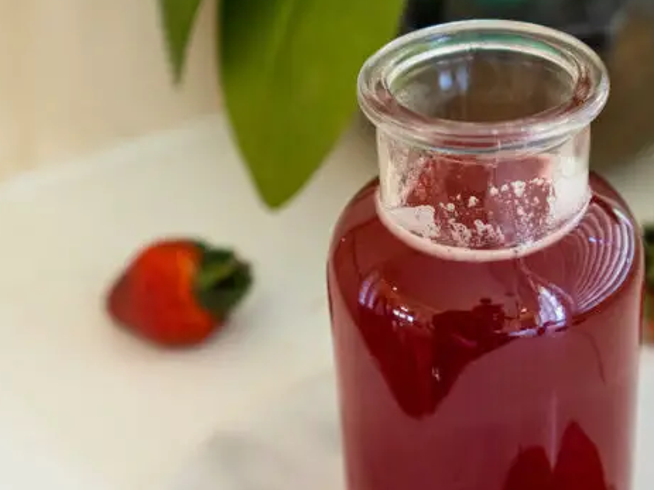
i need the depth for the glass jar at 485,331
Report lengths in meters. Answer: 0.375m.
